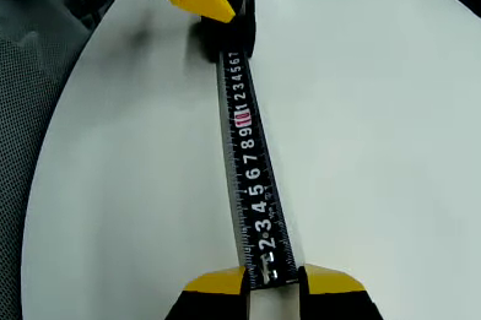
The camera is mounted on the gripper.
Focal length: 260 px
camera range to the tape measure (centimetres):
12.9
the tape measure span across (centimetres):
2.5
